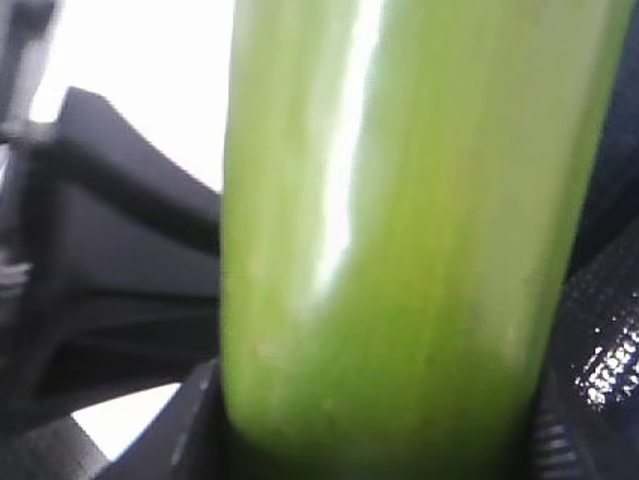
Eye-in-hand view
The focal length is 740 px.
**Question:** Say the depth of point [596, 423].
**Answer:** Approx. 0.091 metres.

**Question:** Judge whether point [346, 367] lies more than 0.04 metres away from the camera.
**Answer:** Yes.

**Question:** What is the distance between the camera and the cucumber located at [408, 218]?
**Answer:** Approx. 0.080 metres.

**Question:** How far does the camera sit from point [293, 316]?
**Answer:** Approx. 0.089 metres.

**Question:** Let me know the depth of point [525, 276].
**Answer:** Approx. 0.087 metres.

**Question:** Distance of point [167, 78] from the lens?
**Answer:** Approx. 0.485 metres.

**Question:** Can you measure point [525, 276] to the cucumber located at [408, 218]?
**Answer:** Approx. 0.018 metres.

**Question:** What's the range from the camera to point [402, 97]?
**Answer:** Approx. 0.076 metres.

